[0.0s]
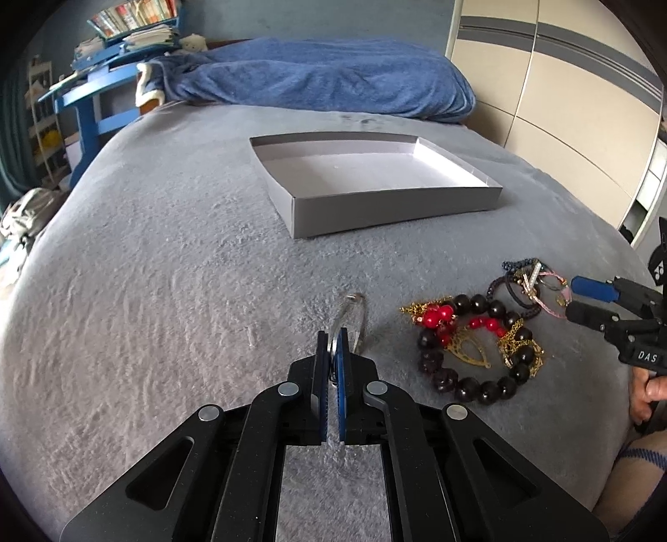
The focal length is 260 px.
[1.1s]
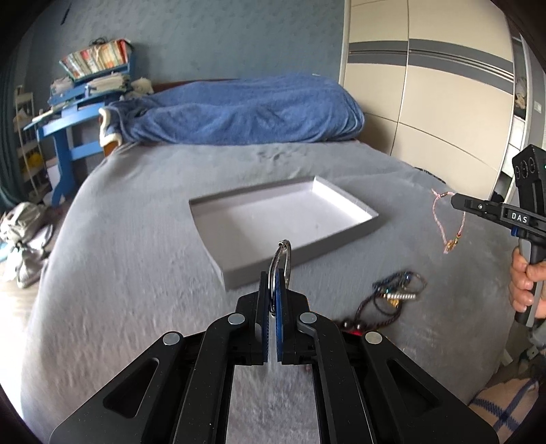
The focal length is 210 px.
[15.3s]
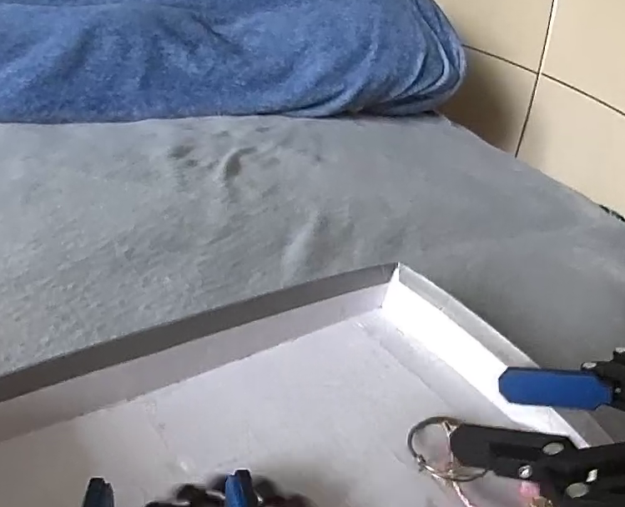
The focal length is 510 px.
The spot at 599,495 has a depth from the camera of 131 millimetres.
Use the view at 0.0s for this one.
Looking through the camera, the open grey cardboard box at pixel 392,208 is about 215 millimetres away.
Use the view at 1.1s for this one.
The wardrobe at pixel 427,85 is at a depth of 926 millimetres.
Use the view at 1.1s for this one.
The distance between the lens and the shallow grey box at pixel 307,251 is 280 millimetres.
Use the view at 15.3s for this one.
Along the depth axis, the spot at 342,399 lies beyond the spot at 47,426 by 64 millimetres.
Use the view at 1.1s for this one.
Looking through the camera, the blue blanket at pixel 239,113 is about 890 millimetres away.
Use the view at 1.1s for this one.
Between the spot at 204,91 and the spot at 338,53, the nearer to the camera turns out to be the spot at 204,91.
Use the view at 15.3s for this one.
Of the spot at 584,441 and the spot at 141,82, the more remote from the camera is the spot at 141,82.
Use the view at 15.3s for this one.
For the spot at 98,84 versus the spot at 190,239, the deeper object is the spot at 98,84.
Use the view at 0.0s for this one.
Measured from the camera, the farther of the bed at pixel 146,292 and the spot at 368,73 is the spot at 368,73.
